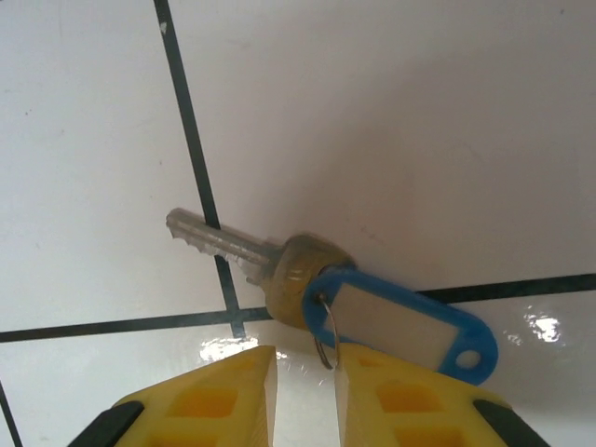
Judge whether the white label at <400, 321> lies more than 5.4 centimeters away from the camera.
Yes.
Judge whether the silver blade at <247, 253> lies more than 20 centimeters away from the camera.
No.
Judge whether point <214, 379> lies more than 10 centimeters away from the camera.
No.
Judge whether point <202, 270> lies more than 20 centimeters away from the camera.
No.
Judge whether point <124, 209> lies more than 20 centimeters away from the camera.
No.
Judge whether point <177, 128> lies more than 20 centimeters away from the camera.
No.
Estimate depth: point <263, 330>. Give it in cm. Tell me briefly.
The estimated depth of point <263, 330> from the camera is 10.2 centimeters.
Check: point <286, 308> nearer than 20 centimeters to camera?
Yes.
